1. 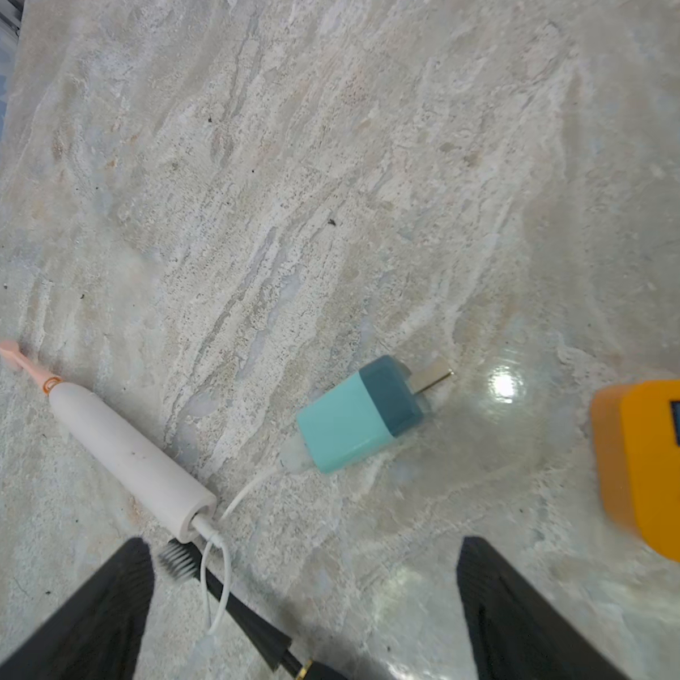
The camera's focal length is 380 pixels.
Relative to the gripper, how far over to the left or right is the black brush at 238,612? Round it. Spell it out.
Three centimetres left
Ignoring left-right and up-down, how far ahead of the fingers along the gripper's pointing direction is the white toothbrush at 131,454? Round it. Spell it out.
Nine centimetres
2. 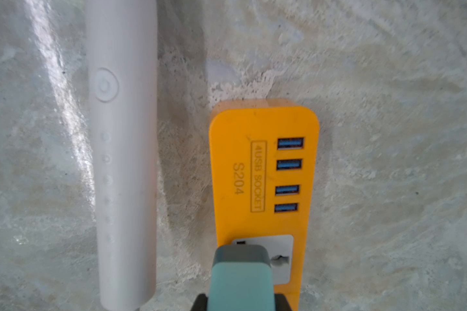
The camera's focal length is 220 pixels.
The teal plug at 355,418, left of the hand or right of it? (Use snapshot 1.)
Right
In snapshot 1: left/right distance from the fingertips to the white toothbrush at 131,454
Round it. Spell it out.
Ten centimetres left
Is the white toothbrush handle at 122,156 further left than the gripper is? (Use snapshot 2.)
Yes
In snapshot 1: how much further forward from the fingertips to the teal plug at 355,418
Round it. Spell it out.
Five centimetres
